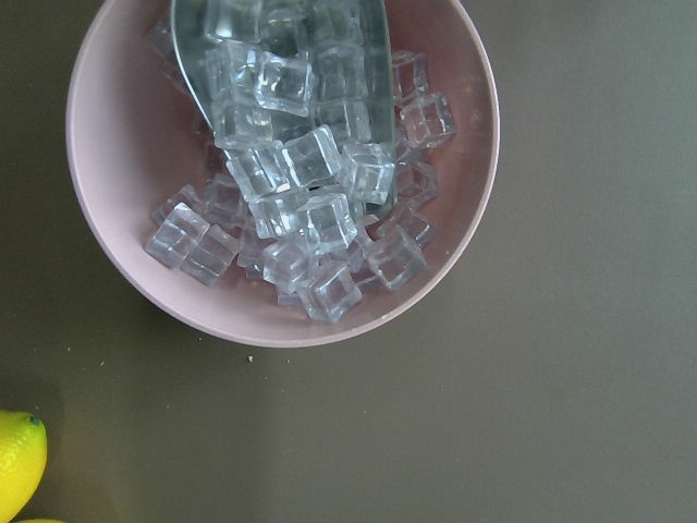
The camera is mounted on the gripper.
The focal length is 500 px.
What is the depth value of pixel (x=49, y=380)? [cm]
Approximately 33.4 cm
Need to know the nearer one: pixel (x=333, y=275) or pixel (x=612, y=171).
Pixel (x=333, y=275)
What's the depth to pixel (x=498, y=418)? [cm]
Approximately 33.6 cm
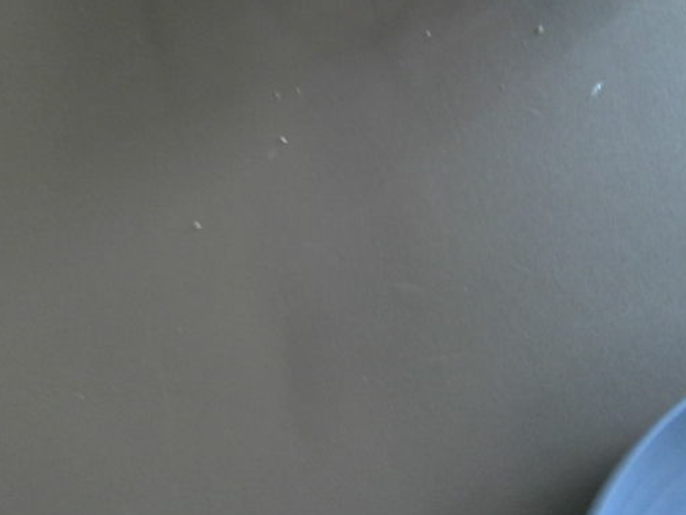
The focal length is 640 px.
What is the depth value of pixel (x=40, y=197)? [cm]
Approximately 19.7 cm
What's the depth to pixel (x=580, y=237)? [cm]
Approximately 22.9 cm
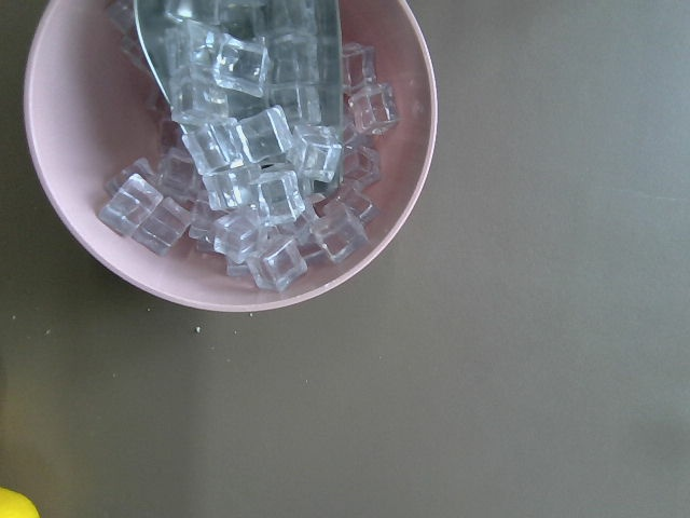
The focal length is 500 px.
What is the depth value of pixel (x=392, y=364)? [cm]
Approximately 35.7 cm
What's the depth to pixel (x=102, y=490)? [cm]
Approximately 34.2 cm
